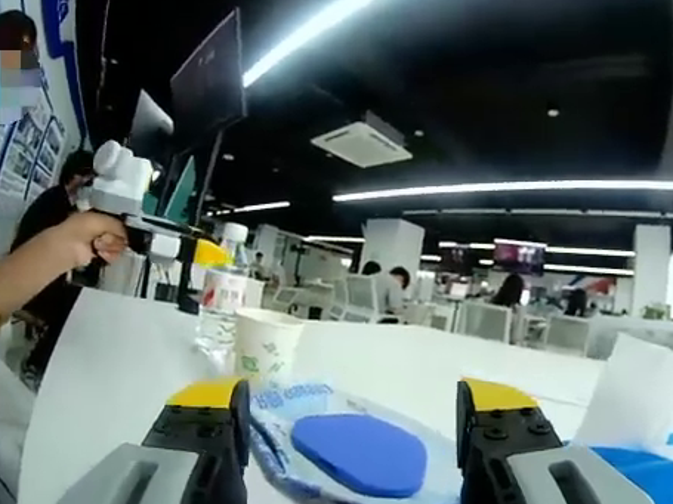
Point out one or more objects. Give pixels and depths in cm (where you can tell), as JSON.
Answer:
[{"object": "bottle", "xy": [221, 302], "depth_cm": 36.7}, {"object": "paper cup", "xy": [266, 343], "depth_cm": 28.7}, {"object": "crinkled blue bag", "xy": [666, 484]}]

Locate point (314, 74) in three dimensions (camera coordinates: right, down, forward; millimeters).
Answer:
(-239, -1804, 2822)

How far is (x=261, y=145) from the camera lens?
15.002ft

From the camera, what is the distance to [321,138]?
3687 mm

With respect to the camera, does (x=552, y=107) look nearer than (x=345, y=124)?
Yes

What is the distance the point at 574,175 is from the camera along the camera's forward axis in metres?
3.132

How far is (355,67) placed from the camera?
2.606m

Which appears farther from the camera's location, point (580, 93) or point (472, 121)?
point (472, 121)

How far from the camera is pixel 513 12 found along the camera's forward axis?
4.831 ft

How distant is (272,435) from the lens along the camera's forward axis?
0.206m

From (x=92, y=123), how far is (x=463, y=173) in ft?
20.112

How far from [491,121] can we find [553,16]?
1539 mm

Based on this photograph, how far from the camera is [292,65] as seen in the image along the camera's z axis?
9.011ft

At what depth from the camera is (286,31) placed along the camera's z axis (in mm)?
2233

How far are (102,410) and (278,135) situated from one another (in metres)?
4.447

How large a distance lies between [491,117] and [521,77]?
27.43 inches

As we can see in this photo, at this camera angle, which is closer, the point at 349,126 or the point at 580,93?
the point at 580,93

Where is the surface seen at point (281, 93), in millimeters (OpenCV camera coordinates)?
(-643, -1818, 3248)
